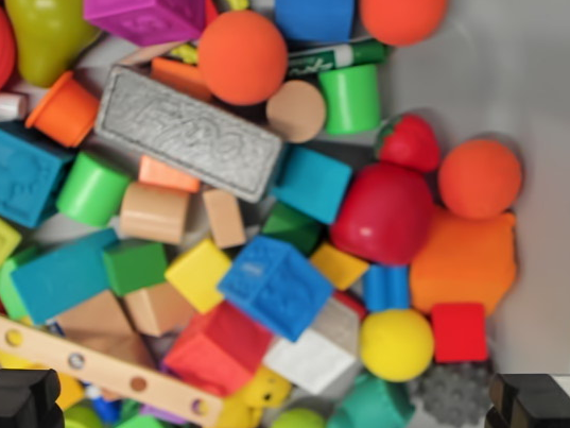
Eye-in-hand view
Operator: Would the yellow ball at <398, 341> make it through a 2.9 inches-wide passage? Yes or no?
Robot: Yes.
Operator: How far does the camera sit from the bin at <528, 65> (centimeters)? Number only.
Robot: 40.6
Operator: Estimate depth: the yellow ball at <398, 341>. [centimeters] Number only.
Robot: 42.4
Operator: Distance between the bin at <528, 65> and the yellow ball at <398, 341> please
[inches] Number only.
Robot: 9.1
